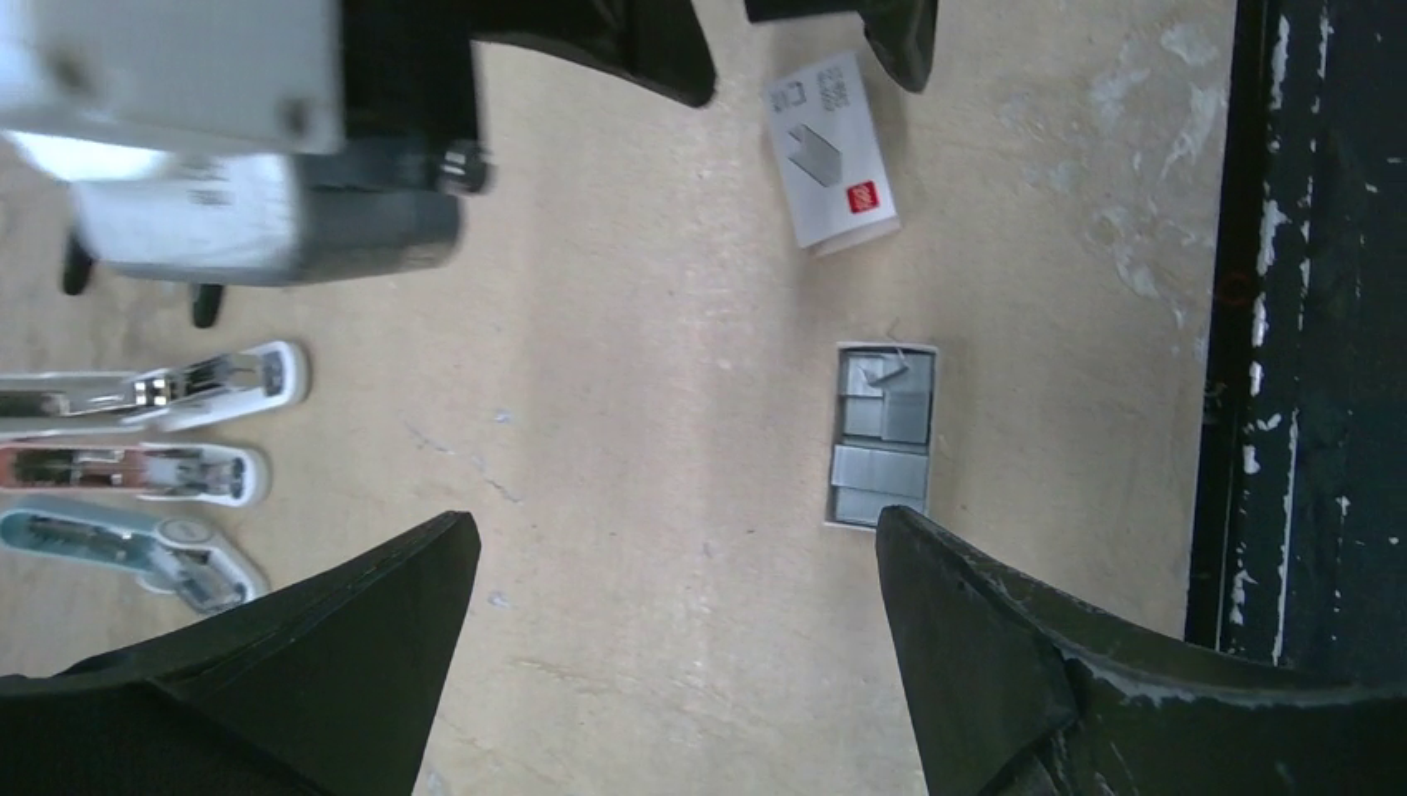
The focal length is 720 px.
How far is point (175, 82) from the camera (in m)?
0.064
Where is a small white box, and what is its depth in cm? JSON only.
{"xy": [818, 106], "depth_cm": 21.5}
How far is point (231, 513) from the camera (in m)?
0.344
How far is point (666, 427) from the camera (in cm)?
25.0
